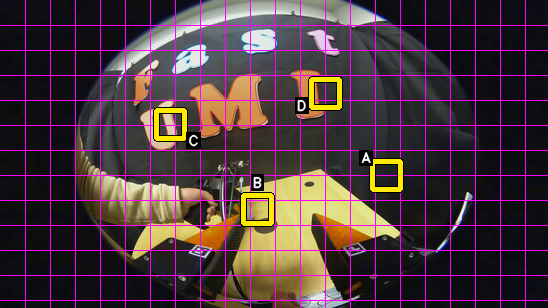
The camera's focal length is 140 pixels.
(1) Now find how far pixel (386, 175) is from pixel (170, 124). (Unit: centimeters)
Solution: 151.4 centimetres
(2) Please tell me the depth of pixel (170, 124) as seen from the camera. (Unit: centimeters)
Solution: 59.4 centimetres
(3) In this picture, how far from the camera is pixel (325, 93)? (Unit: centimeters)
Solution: 64.3 centimetres
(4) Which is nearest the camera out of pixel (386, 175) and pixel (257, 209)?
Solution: pixel (257, 209)
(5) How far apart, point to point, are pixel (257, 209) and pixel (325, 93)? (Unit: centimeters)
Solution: 73.2 centimetres
